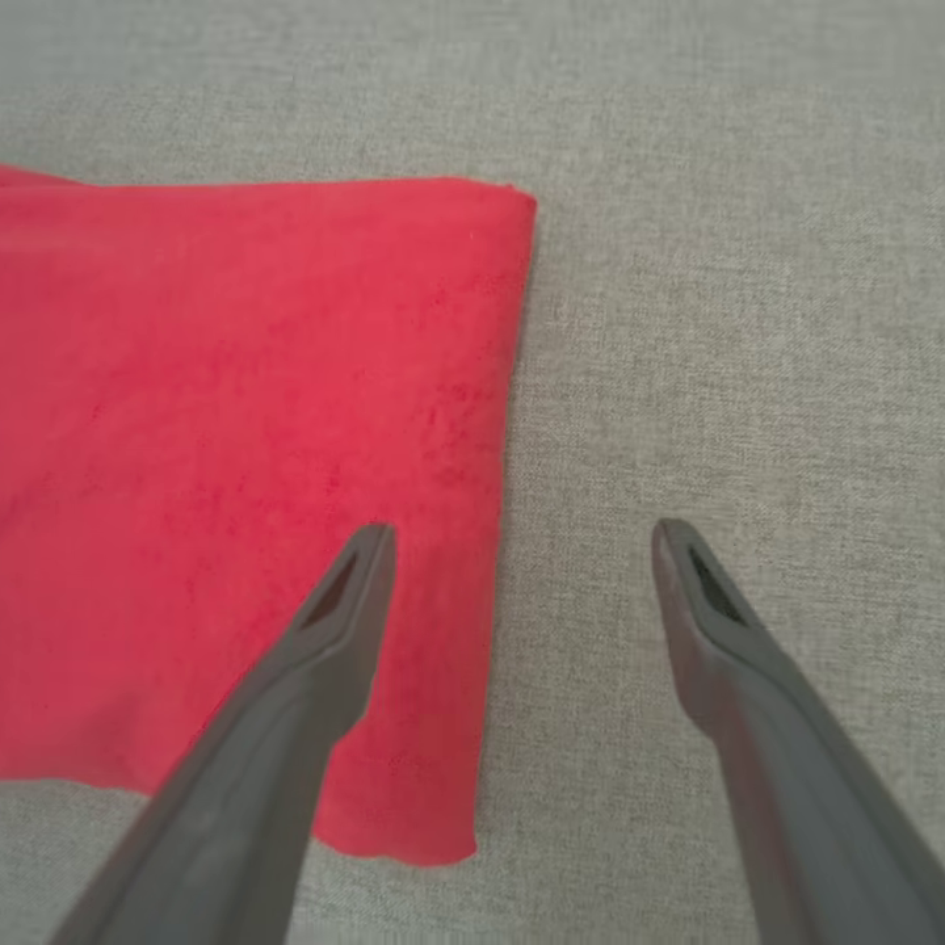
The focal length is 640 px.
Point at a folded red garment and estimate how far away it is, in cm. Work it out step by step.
Pixel: (126, 474)
Opposite edges: (75, 780), (133, 187)
Apparent span = sqrt((133 - 75)^2 + (780 - 187)^2) = 596 px
Physical span: about 15.8 cm
Distance from the camera = focal length * physical span / apparent span = 640 * 15.8 / 596 = 17.0 cm
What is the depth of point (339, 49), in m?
0.215
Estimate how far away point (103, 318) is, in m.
0.166
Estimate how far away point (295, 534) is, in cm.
15.5
